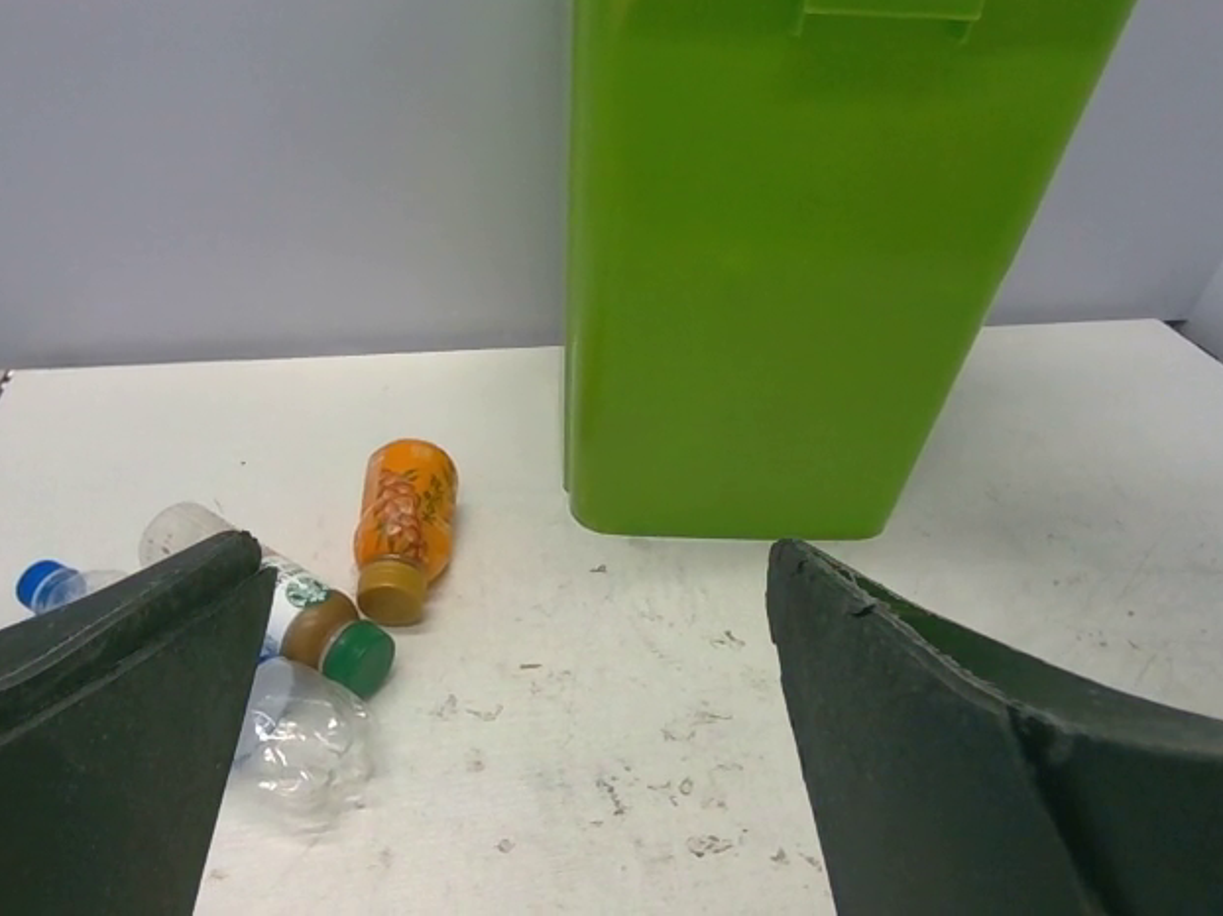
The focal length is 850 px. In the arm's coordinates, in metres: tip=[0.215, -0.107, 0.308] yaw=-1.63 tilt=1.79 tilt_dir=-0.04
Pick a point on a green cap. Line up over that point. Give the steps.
Green cap: pixel (358, 659)
Going straight down, the gripper lands: below the picture
Offset right in the picture ≈ -0.083 m
Offset up in the picture ≈ 0.184 m
Picture right, in the arm's axes = (cos(yaw), sin(yaw)) = (cos(-1.63), sin(-1.63)) = (-0.059, -0.998)
Picture up, in the arm's axes = (-sin(yaw), cos(yaw)) = (0.998, -0.059)
Move = offset right · picture right + offset up · picture up = -0.083 · (-0.059, -0.998) + 0.184 · (0.998, -0.059) = (0.189, 0.072) m
Target = tip + move = (0.215, -0.107) + (0.189, 0.072) = (0.404, -0.035) m
Distance to move = √(0.189² + 0.072²) = 0.202 m
Lined up before the move (within 0.02 m)? 0.202 ≥ 0.02, so no
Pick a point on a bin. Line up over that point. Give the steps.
Bin: pixel (826, 114)
Going straight down, the gripper lands: below the picture
Offset right in the picture ≈ 0.135 m
Offset up in the picture ≈ 0.309 m
Picture right, in the arm's axes = (cos(yaw), sin(yaw)) = (cos(-1.63), sin(-1.63)) = (-0.059, -0.998)
Picture up, in the arm's axes = (-sin(yaw), cos(yaw)) = (0.998, -0.059)
Move = offset right · picture right + offset up · picture up = 0.135 · (-0.059, -0.998) + 0.309 · (0.998, -0.059) = (0.300, -0.153) m
Target = tip + move = (0.215, -0.107) + (0.300, -0.153) = (0.515, -0.260) m
Distance to move = √(0.300² + (-0.153)²) = 0.337 m
Lined up before the move (within 0.02 m)? 0.337 ≥ 0.02, so no
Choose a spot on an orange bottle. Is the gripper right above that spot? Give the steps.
Orange bottle: pixel (404, 533)
Going straight down, the gripper lands: below the picture
Offset right in the picture ≈ -0.070 m
Offset up in the picture ≈ 0.266 m
Picture right, in the arm's axes = (cos(yaw), sin(yaw)) = (cos(-1.63), sin(-1.63)) = (-0.059, -0.998)
Picture up, in the arm's axes = (-sin(yaw), cos(yaw)) = (0.998, -0.059)
Move = offset right · picture right + offset up · picture up = -0.070 · (-0.059, -0.998) + 0.266 · (0.998, -0.059) = (0.270, 0.054) m
Target = tip + move = (0.215, -0.107) + (0.270, 0.054) = (0.485, -0.053) m
Distance to move = √(0.270² + 0.054²) = 0.275 m
Lined up (within 0.02 m)? 0.275 ≥ 0.02, so no
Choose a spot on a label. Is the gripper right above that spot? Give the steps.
Label: pixel (299, 590)
Going straight down, the gripper lands: below the picture
Offset right in the picture ≈ -0.121 m
Offset up in the picture ≈ 0.216 m
Picture right, in the arm's axes = (cos(yaw), sin(yaw)) = (cos(-1.63), sin(-1.63)) = (-0.059, -0.998)
Picture up, in the arm's axes = (-sin(yaw), cos(yaw)) = (0.998, -0.059)
Move = offset right · picture right + offset up · picture up = -0.121 · (-0.059, -0.998) + 0.216 · (0.998, -0.059) = (0.223, 0.108) m
Target = tip + move = (0.215, -0.107) + (0.223, 0.108) = (0.438, 0.001) m
Distance to move = √(0.223² + 0.108²) = 0.248 m
Lined up (within 0.02 m)? 0.248 ≥ 0.02, so no
